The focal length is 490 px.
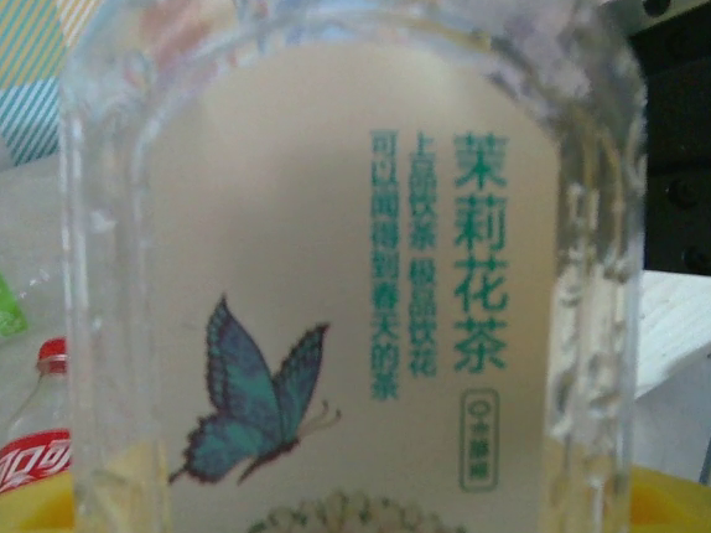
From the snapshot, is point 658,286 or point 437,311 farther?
point 658,286

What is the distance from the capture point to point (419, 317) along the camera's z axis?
5.6 cm

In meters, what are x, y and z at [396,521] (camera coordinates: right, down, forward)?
(0.005, 0.029, 0.054)

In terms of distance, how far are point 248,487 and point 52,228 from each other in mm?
508

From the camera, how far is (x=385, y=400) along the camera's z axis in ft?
0.18

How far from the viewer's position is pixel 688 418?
18.44 inches

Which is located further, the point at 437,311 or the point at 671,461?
the point at 671,461

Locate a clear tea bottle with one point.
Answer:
(357, 285)

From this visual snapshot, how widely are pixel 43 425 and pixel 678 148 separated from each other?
39.1cm

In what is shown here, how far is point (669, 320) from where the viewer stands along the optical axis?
13.47 inches

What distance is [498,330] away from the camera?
5.7 cm

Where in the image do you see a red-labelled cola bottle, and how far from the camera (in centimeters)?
[32, 454], 27.7 centimeters

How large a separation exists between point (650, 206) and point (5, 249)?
20.10 inches

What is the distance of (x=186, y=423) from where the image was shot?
0.178ft

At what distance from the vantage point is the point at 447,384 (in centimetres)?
5.6

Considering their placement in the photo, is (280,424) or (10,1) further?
(10,1)

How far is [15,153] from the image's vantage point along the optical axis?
20.29 inches

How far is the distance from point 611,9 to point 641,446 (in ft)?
1.45

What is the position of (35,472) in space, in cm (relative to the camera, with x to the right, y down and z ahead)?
(-18.3, 11.8, 27.1)
